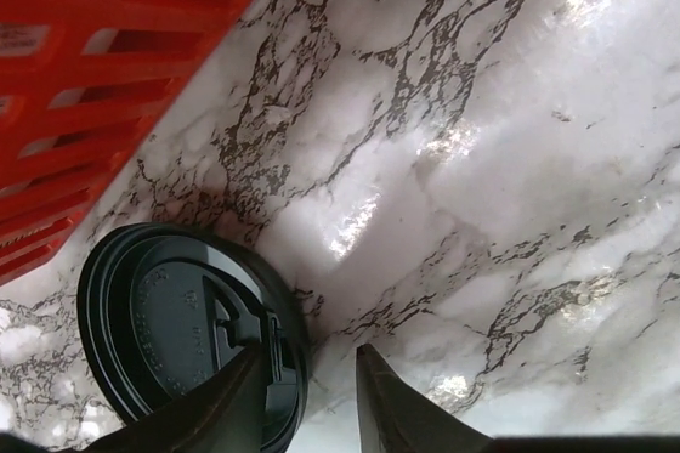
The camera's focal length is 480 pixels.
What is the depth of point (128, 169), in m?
0.162
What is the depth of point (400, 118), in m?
0.128
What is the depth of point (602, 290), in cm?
12.7
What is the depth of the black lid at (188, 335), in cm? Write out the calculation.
Actual size ≈ 8.3 cm
Opposite edges: (78, 294), (307, 380)
Size in pixels = √((307 - 78)² + (380 - 294)²) = 245 px
Distance from the camera = focal length × actual size / size in pixels = 480 × 8.3 / 245 = 16.3 cm
